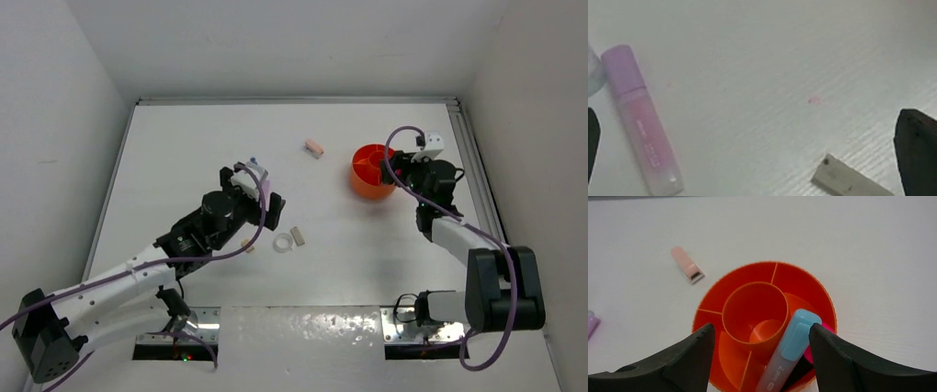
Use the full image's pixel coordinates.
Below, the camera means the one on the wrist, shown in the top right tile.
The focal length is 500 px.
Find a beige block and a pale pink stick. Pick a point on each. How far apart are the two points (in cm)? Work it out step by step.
Beige block: pixel (852, 187), depth ≈ 34.1 cm
Pale pink stick: pixel (642, 139), depth ≈ 35.2 cm
Gap in the image plane ≈ 15.0 cm
Depth gap = 35.2 - 34.1 = 1.1 cm
Distance = √(gap in the image plane² + depth gap²) = √(15.0² + 1.1²) = 15.0 cm
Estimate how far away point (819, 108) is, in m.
0.371
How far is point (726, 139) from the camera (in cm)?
36.1
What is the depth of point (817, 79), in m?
0.381
